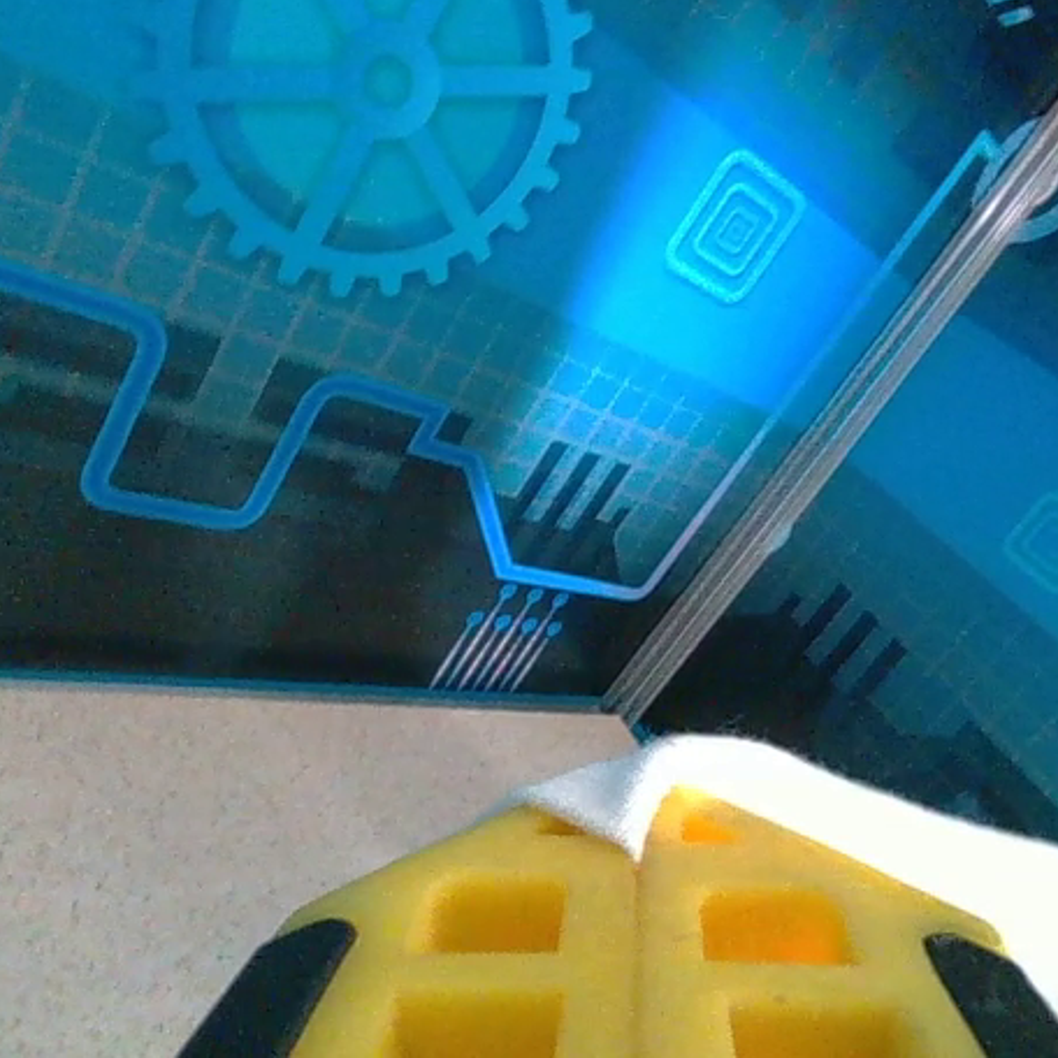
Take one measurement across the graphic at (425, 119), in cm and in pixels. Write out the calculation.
Real span ≈ 25.7 cm
Edge pixels: (168, 119), (569, 119)
Span in pixels = 569 - 168 = 401 px
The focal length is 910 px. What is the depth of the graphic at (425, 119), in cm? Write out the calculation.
Depth = focal length × real span / span in pixels = 910 × 25.7 / 401 = 58.3 cm
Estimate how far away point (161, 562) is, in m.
0.68
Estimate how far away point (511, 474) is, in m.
0.81
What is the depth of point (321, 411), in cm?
67.1
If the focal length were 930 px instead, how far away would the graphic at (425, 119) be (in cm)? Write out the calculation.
Depth = focal length × real span / span in pixels = 930 × 25.7 / 401 = 59.6 cm
